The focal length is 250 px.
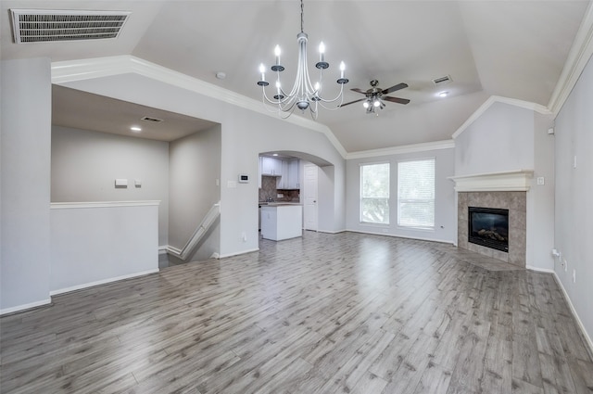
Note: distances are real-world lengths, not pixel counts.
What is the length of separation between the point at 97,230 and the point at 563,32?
5.45 metres

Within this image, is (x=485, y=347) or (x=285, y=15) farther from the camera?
(x=285, y=15)

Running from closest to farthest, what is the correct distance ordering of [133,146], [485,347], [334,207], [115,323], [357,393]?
[357,393] < [485,347] < [115,323] < [133,146] < [334,207]

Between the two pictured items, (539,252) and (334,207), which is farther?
(334,207)

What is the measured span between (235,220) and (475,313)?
3.93 m

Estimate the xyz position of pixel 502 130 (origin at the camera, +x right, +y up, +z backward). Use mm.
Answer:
(3795, 1228, -4621)

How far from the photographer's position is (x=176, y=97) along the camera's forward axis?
13.4ft

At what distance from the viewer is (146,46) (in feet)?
10.7

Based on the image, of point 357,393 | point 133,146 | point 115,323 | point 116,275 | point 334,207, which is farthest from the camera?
point 334,207

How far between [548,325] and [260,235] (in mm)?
6374

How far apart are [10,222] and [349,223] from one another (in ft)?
24.2

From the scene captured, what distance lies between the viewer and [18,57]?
2.59 meters

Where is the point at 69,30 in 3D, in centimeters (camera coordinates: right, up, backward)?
(-219, 160, -241)

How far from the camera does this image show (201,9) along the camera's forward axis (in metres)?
2.66

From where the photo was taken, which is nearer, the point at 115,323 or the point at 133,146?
the point at 115,323

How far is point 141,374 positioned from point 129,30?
335 cm

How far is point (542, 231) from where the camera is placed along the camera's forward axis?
13.3 ft

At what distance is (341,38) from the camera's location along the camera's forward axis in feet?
10.2

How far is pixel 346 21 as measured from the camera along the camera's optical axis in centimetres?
282

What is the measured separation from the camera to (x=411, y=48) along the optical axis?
131 inches

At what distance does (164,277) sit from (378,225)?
589 cm

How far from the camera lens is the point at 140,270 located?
3.80 m

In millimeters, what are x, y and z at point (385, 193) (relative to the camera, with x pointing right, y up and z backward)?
(2651, 110, -7441)
